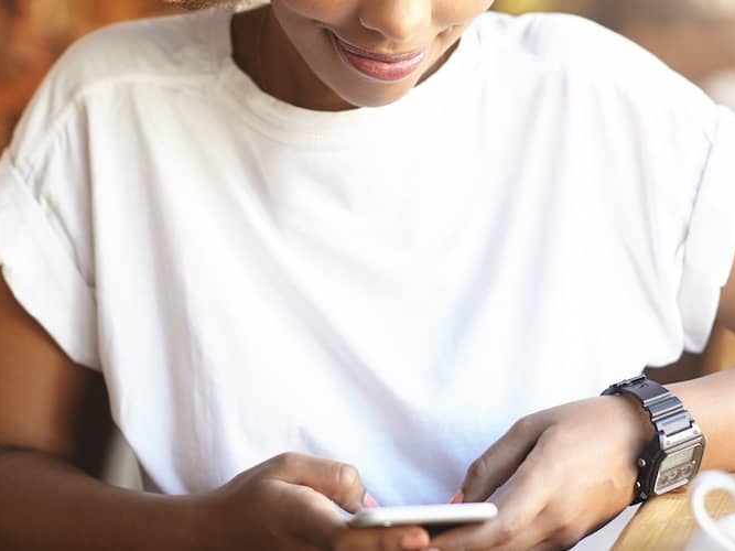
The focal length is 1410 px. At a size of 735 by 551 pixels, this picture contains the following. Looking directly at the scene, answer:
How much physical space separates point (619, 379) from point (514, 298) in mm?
120

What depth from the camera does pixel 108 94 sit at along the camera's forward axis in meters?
1.29

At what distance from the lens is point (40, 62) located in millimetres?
3843

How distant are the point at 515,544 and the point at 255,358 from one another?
379mm

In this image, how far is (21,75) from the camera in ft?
12.6

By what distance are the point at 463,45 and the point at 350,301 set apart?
25 centimetres

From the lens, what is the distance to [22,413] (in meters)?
1.23

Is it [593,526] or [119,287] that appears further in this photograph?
[119,287]

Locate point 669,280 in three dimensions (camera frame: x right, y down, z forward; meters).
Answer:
(0.27, 0.00, 1.23)

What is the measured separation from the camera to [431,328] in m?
1.24

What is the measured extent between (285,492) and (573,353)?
0.38 meters

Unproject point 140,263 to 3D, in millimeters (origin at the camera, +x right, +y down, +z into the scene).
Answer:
(-205, -10, 1276)

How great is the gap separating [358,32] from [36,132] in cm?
39

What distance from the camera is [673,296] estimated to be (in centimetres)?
124

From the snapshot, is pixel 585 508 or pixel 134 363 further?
pixel 134 363

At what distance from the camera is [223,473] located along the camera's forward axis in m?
1.23

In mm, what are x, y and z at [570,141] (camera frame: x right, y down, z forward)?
(181, -120, 1251)

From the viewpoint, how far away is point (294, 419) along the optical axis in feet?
4.04

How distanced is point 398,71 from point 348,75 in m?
0.04

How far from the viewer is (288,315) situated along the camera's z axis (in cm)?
125
